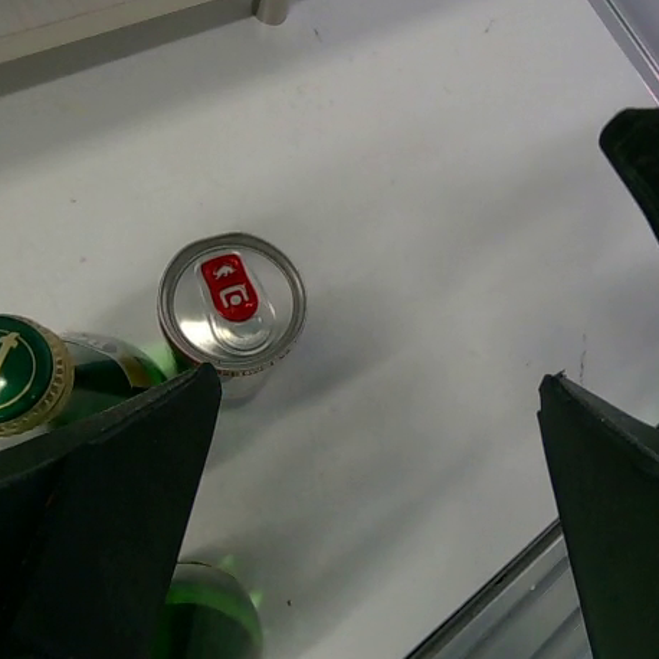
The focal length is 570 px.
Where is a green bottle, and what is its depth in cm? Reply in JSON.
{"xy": [16, 379], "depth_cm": 12.5}
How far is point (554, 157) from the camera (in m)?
0.443
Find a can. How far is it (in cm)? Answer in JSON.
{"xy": [230, 291], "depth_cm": 19.9}
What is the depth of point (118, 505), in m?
0.098
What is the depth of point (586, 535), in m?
0.112
